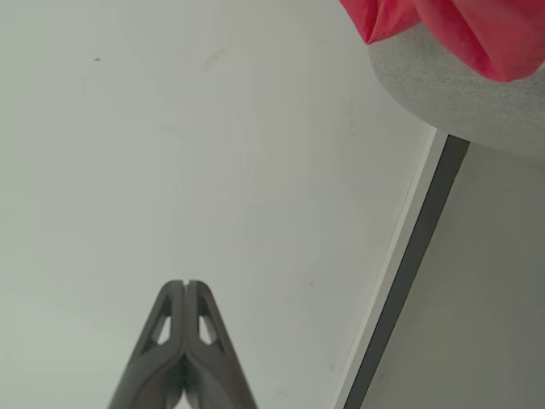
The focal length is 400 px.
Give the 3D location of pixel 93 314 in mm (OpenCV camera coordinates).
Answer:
(-323, 195, 651)

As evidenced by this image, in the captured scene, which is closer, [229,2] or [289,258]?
[229,2]

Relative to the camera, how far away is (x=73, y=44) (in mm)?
533

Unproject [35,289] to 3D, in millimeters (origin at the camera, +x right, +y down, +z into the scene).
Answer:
(-413, 144, 613)

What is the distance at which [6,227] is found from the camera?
574mm

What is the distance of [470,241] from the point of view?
0.710 metres

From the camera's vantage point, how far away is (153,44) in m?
0.558

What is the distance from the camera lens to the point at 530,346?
1.877ft

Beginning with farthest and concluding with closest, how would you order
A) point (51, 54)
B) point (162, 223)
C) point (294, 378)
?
point (294, 378) → point (162, 223) → point (51, 54)

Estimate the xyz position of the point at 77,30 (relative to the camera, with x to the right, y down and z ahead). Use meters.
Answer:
(-0.262, -0.238, 0.530)

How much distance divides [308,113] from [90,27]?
331mm

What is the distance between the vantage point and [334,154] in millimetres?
668

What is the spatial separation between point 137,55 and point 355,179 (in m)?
0.384

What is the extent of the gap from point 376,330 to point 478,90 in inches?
24.25

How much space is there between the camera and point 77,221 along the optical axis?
59.9cm

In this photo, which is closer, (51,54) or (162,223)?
(51,54)

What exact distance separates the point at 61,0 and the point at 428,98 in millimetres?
471

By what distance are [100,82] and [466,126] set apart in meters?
0.461

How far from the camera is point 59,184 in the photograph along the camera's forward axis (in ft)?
1.894

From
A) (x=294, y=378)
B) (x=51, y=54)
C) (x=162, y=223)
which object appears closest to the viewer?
(x=51, y=54)

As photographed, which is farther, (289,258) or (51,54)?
(289,258)

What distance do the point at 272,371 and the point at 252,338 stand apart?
0.096 metres

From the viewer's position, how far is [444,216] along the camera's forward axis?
77.2cm
